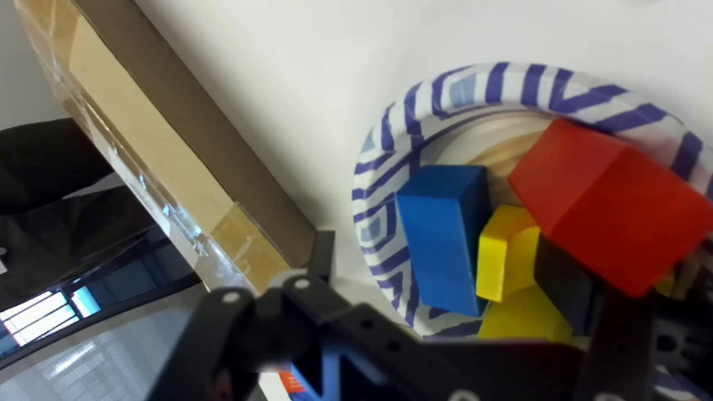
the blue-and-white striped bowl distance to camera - 13.1 centimeters
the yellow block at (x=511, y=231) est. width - 2.2 centimeters
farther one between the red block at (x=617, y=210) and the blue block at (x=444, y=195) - The blue block
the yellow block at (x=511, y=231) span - 3.9 centimeters
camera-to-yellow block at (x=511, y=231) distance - 16.0 centimeters
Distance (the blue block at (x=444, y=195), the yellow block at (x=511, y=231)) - 2.9 centimeters
